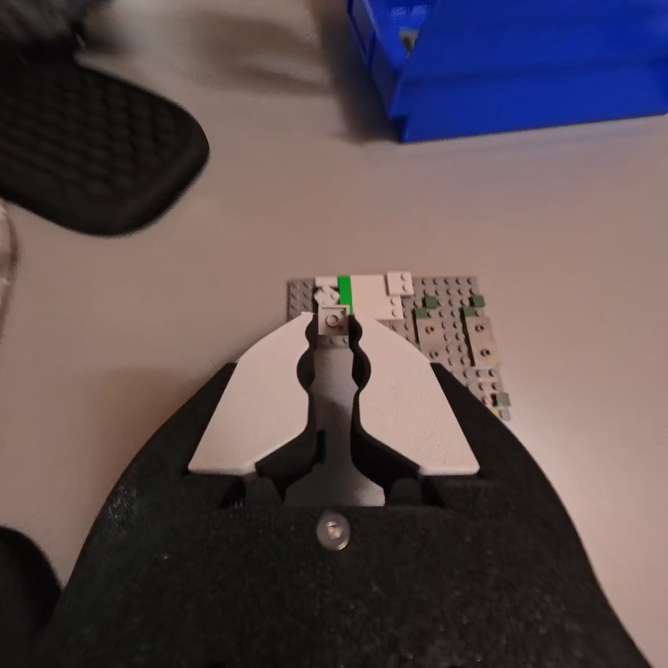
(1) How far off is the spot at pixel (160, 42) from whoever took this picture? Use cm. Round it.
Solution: The depth is 27 centimetres.
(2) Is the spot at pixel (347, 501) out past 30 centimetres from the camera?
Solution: No
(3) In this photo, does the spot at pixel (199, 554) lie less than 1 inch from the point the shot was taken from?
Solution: No
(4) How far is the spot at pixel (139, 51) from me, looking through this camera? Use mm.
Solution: 264 millimetres, roughly.
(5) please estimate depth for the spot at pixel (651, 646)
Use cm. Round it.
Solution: It's roughly 13 centimetres from the lens.
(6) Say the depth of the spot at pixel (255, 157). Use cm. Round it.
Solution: The depth is 23 centimetres.
